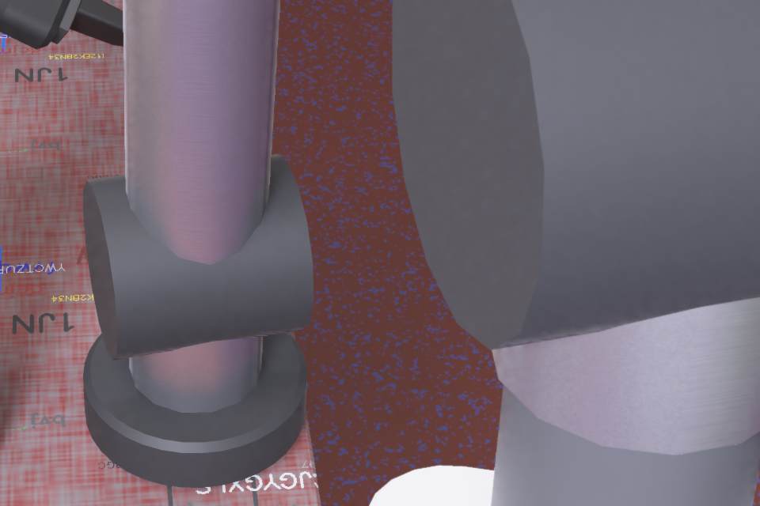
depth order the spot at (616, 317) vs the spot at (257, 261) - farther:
The spot at (257, 261)
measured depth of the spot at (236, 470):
40.2 in
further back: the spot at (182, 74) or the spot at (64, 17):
The spot at (64, 17)
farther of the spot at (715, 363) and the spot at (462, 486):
The spot at (462, 486)
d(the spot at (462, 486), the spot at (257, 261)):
18.5 in
